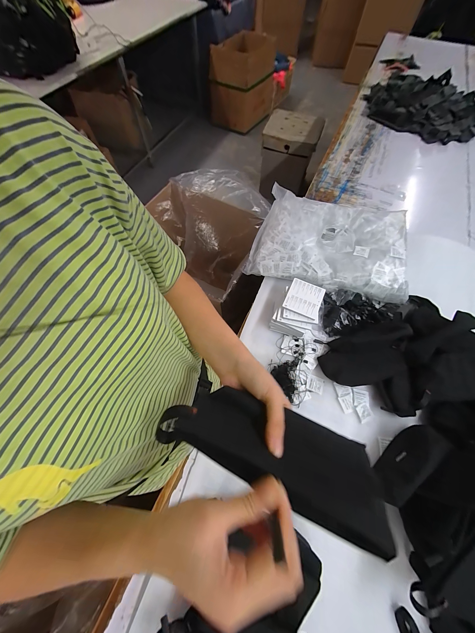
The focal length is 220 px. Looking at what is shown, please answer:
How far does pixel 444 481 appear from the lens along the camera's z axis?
395 millimetres

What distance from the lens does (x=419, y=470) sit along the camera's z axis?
1.327 ft

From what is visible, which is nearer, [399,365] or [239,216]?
[399,365]

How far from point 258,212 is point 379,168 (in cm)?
60.5

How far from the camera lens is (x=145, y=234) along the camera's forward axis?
10.12 inches

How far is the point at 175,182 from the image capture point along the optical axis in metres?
1.128

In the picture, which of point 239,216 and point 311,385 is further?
point 239,216

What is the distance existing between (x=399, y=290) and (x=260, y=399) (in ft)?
1.907

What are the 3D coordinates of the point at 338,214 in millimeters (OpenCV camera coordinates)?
(336, -339, 730)

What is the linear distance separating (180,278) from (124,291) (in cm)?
15.4

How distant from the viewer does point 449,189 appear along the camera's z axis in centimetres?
107.2

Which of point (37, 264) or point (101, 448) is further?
point (101, 448)

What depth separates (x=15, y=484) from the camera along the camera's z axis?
0.520 feet

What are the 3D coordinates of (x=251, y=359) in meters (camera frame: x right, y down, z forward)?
(0.017, 0.054, 0.277)

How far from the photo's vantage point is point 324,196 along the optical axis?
901 millimetres

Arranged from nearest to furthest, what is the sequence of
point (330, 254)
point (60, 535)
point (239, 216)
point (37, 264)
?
point (37, 264), point (60, 535), point (330, 254), point (239, 216)

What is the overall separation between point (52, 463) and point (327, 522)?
22.0cm

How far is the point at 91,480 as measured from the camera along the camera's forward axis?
8.27 inches

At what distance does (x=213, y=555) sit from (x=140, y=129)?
2902 mm

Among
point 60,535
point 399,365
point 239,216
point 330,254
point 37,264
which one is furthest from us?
point 239,216

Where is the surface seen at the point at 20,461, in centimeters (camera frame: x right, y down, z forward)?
(-15.8, 10.6, 16.0)

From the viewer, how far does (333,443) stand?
21.9cm

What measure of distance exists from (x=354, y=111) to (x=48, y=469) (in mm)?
1932
